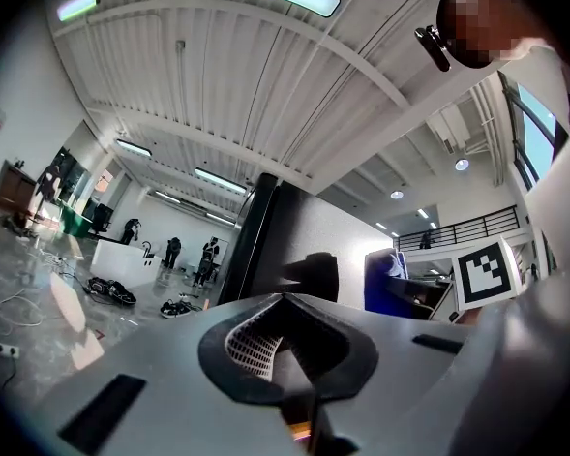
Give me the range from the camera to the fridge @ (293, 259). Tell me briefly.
The depth of the fridge @ (293, 259) is 0.8 feet.
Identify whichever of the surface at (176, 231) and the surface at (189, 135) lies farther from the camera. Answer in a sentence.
Out of the surface at (176, 231) and the surface at (189, 135), the one further from the camera is the surface at (176, 231).
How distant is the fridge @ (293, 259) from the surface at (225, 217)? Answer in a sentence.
Measured in 3D, the distance from the surface at (225, 217) to the fridge @ (293, 259) is 16.3 feet.
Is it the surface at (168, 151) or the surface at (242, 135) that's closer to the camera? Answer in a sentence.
Comparing the surface at (168, 151) and the surface at (242, 135), the smaller distance from the camera belongs to the surface at (242, 135).
